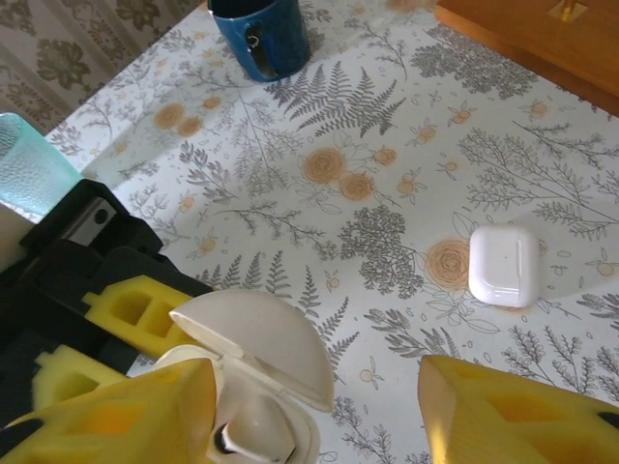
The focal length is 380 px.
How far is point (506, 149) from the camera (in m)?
0.316
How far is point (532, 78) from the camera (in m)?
0.342
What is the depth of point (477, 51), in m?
0.373
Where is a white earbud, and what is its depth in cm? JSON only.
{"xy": [253, 430], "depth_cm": 9.0}
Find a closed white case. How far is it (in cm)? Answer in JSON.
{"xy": [503, 266], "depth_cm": 25.3}
